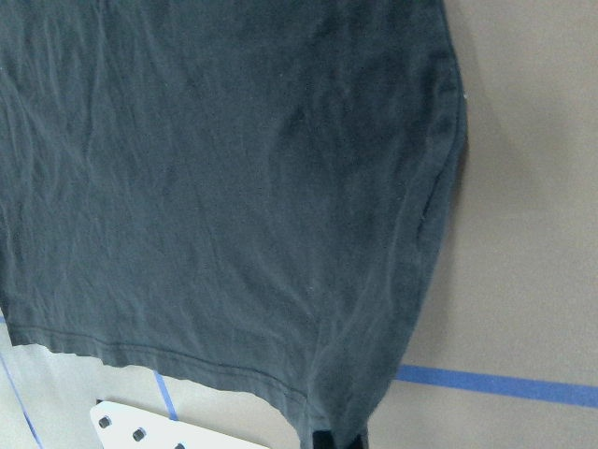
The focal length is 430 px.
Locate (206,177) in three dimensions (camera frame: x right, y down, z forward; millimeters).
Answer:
(-55, -27, 254)

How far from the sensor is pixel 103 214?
0.330 m

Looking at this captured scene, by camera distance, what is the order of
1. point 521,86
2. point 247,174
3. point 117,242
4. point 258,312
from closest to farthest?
point 521,86 < point 247,174 < point 258,312 < point 117,242

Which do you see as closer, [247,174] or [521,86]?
[521,86]

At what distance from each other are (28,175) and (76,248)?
79 millimetres

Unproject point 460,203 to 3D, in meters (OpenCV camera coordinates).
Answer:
(0.066, -0.008, 0.178)

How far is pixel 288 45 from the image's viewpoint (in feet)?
0.643

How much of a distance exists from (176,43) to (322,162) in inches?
4.19

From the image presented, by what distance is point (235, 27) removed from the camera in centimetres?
20.9

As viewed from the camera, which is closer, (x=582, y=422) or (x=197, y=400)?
(x=582, y=422)

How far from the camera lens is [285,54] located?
0.198m

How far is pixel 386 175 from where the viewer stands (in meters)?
0.189

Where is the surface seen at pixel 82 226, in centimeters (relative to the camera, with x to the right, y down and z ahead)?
(-17.8, 0.3, 35.4)

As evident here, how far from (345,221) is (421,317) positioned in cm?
5.8

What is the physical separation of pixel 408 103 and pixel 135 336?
297mm

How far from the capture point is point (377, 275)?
199 mm

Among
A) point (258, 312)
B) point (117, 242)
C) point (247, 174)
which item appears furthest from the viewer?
point (117, 242)

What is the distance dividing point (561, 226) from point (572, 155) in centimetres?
2.7

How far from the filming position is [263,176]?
0.753 feet

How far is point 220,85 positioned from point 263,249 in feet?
0.301

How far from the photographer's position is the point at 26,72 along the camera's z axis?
327mm

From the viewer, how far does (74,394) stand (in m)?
0.490

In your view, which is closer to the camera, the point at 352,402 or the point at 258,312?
the point at 352,402
